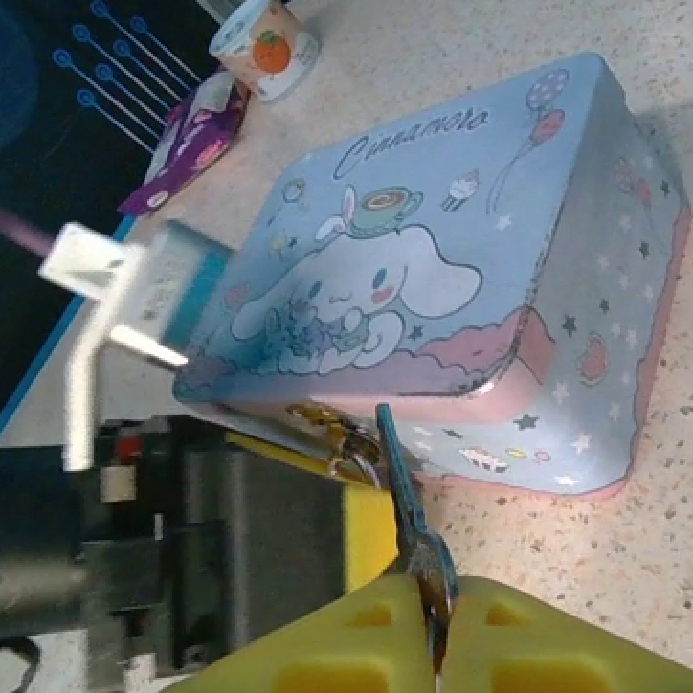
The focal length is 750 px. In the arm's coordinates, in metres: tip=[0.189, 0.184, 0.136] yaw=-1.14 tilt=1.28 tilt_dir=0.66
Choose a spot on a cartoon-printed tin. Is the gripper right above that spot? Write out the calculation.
Cartoon-printed tin: pixel (462, 267)
Where the gripper would land: below the picture
Error right in the picture ≈ -0.028 m
Error up in the picture ≈ 0.131 m
Picture right, in the arm's axes = (cos(yaw), sin(yaw)) = (cos(-1.14), sin(-1.14)) = (0.418, -0.909)
Picture up, in the arm's axes = (-sin(yaw), cos(yaw)) = (0.909, 0.418)
Move = error right × picture right + error up × picture up = -0.028 × (0.418, -0.909) + 0.131 × (0.909, 0.418) = (0.107, 0.080) m
Target = tip + move = (0.189, 0.184) + (0.107, 0.080) = (0.296, 0.264) m
Length of the move = √(0.107² + 0.080²) = 0.134 m
Lined up (within 0.02 m)? 0.134 ≥ 0.02, so no
